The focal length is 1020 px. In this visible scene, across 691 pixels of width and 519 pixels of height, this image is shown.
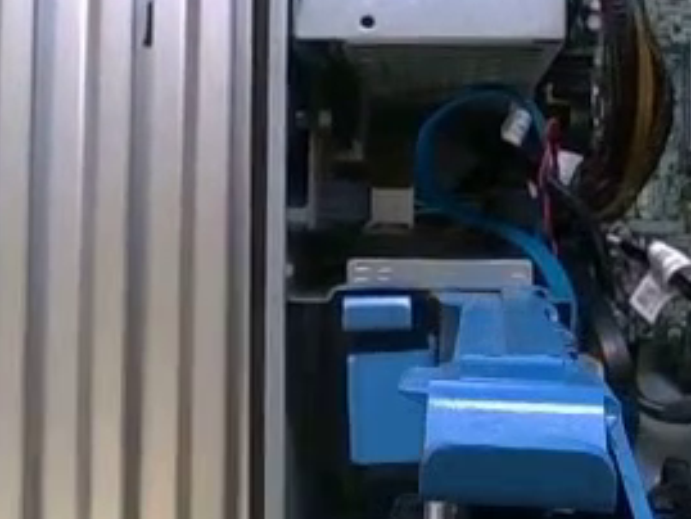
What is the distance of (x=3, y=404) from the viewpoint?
15.85 inches

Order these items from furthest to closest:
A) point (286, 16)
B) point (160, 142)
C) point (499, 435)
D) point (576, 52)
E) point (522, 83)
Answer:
1. point (160, 142)
2. point (576, 52)
3. point (522, 83)
4. point (286, 16)
5. point (499, 435)

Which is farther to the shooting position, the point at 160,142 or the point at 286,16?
the point at 160,142

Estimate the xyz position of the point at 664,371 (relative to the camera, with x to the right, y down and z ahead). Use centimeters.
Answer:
(11.8, 4.1, 36.9)

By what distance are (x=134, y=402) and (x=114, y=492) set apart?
35mm

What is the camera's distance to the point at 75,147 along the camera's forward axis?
0.401 metres

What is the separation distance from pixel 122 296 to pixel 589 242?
190 mm

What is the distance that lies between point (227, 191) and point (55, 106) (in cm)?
7.5

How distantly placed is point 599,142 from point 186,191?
166 mm

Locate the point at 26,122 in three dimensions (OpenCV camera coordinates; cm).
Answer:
(-12.3, -5.4, 40.2)

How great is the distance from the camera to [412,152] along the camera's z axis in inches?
12.18

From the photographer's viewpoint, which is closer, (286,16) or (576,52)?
(286,16)

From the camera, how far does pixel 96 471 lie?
40.1cm

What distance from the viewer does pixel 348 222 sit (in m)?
0.260

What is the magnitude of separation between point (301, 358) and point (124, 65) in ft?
0.633

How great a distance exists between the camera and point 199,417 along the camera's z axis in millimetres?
398

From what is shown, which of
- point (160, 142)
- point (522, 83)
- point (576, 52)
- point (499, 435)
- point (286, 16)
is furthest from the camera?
point (160, 142)

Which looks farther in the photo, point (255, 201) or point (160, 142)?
point (160, 142)

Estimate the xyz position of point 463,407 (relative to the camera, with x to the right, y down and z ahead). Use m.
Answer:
(0.013, 0.015, 0.107)

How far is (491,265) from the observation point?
0.241m

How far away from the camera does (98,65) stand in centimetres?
40.1

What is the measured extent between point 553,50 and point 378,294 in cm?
7.1

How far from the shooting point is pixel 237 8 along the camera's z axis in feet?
1.307
